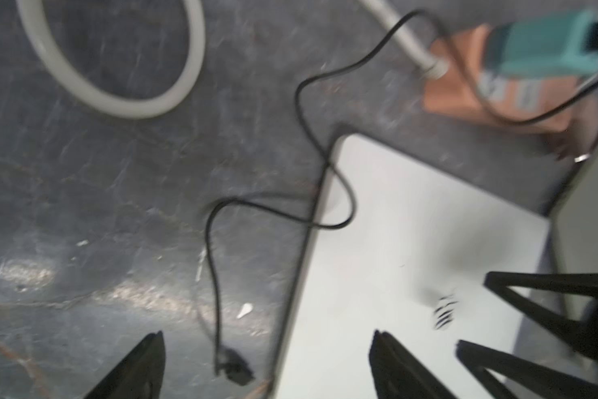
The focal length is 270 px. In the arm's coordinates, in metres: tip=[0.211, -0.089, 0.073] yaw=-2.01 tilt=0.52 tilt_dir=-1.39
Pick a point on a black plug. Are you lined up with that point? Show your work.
Black plug: pixel (235, 365)
Where the gripper would land: (214, 260)
Error right in the image ≈ 0.010 m
Error up in the image ≈ -0.069 m
Image right, in the arm's axes = (cos(yaw), sin(yaw)) = (cos(-2.01), sin(-2.01)) = (-0.425, -0.905)
Image up, in the arm's axes = (-sin(yaw), cos(yaw)) = (0.905, -0.425)
Move = error right × image right + error up × image up = 0.010 × (-0.425, -0.905) + (-0.069) × (0.905, -0.425) = (-0.067, 0.020) m
Goal = tip + move = (0.211, -0.089) + (-0.067, 0.020) = (0.144, -0.069) m
Length of the move = √((-0.067)² + 0.020²) = 0.070 m
Lined up (within 0.02 m)? 0.070 ≥ 0.02, so no
